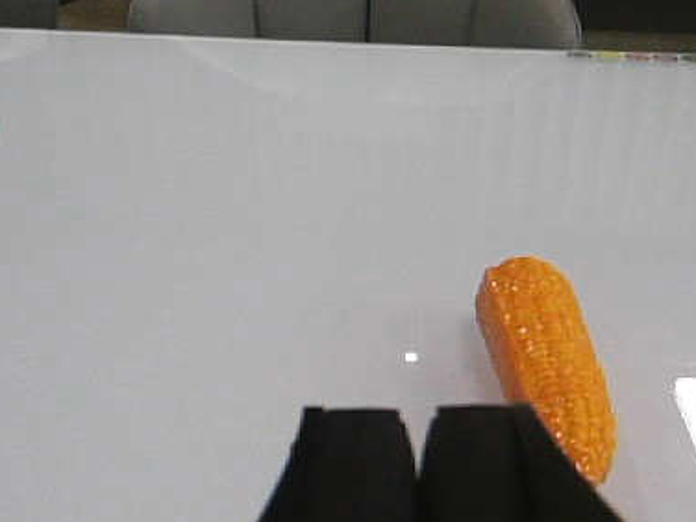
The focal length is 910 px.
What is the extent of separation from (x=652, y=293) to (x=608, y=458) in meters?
0.176

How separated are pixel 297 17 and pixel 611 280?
63.4cm

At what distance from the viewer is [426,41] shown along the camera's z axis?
1009mm

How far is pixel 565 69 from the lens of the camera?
0.832 metres

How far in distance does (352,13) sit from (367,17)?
0.057 ft

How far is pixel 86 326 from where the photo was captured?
1.487 ft

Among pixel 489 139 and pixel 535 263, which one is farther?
pixel 489 139

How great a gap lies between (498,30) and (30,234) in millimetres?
588

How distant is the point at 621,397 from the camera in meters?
0.411

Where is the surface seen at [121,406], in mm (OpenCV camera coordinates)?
(-97, 62, 402)

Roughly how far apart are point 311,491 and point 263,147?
567 millimetres

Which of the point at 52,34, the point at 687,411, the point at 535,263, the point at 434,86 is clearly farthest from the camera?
the point at 52,34

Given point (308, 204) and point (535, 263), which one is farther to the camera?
point (308, 204)

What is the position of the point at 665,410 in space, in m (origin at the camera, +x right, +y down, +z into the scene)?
(0.142, 0.067, 0.403)

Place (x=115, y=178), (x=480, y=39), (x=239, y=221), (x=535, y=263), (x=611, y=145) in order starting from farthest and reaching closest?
(x=480, y=39) → (x=611, y=145) → (x=115, y=178) → (x=239, y=221) → (x=535, y=263)

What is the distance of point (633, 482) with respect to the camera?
36.4 centimetres

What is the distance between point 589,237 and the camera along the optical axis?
0.544 meters

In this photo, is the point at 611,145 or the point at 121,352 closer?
the point at 121,352

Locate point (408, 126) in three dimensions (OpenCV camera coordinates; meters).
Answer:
(0.046, -0.103, 0.696)

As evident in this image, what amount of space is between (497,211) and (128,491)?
0.301 metres

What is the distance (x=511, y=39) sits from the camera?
3.095ft

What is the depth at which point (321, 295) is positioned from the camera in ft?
1.581

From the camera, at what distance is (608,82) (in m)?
0.800
